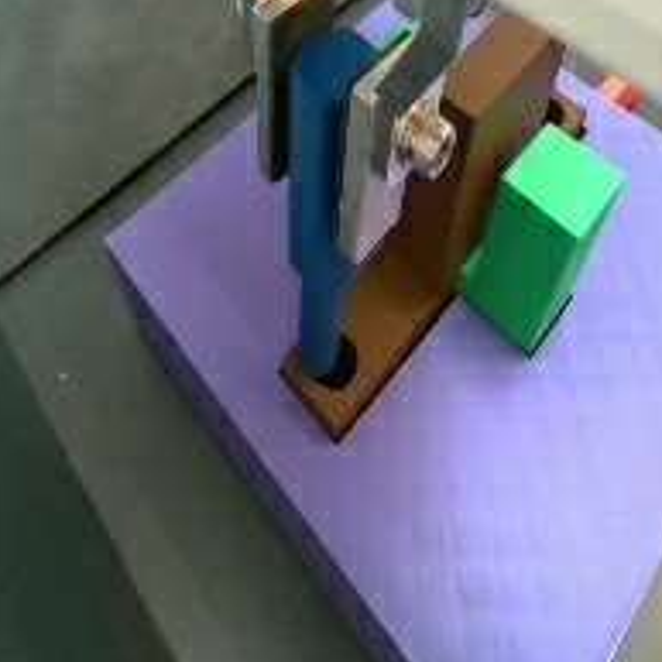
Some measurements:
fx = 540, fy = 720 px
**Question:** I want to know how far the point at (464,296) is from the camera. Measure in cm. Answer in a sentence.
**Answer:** The camera is 23.2 cm from the point at (464,296).

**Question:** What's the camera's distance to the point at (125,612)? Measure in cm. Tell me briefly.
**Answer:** Approximately 21.4 cm.

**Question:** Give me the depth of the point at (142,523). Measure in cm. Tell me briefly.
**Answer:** Roughly 24.6 cm.

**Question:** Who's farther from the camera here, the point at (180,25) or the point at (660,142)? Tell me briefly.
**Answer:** Looks like the point at (180,25).

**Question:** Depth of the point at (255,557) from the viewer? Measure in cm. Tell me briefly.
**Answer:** Depth: 24.1 cm.

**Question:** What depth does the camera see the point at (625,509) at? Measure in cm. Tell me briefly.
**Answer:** 19.6 cm from the camera.

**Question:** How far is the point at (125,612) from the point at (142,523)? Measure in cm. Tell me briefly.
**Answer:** Around 3.7 cm, point to point.

